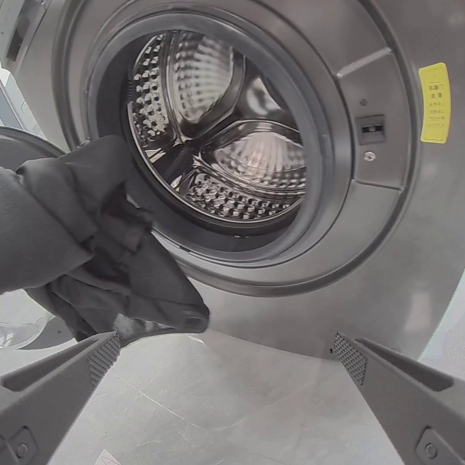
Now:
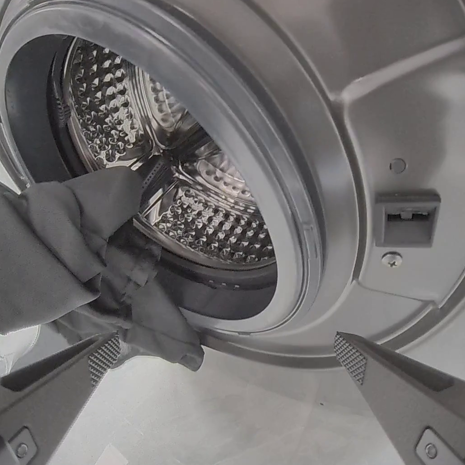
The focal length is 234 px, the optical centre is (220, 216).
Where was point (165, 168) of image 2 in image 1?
[187, 156]
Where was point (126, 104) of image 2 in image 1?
[157, 98]
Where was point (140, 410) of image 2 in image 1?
[156, 382]
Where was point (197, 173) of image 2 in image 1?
[215, 161]
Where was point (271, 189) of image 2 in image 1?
[307, 118]
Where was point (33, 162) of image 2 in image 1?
[100, 128]
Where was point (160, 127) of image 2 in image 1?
[184, 120]
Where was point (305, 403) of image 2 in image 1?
[315, 360]
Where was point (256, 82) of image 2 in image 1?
[303, 68]
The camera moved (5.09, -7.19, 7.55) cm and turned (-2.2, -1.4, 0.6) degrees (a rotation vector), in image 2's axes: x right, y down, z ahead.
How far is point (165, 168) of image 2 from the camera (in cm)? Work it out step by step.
Same point in image 1: (187, 156)
Lens distortion: small
Without the rotation = (187, 156) rotated by (2.2, 1.4, -0.6) degrees = (192, 147)
Parallax in x = 192 − 165 = 27 px
Pixels from centre = 192 − 220 = -28 px
Depth = (focal length × move right − pixels from centre × move ahead) / parallax = (234 × 5.09 − (-28) × 7.55) / 27 = (1191.06 − (-211.4)) / 27 = 1402.46 / 27 = 51.9 cm
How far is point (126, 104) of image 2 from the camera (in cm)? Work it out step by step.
Same point in image 1: (157, 98)
Lens distortion: too large to triangulate
Depth ≈ 43.1 cm
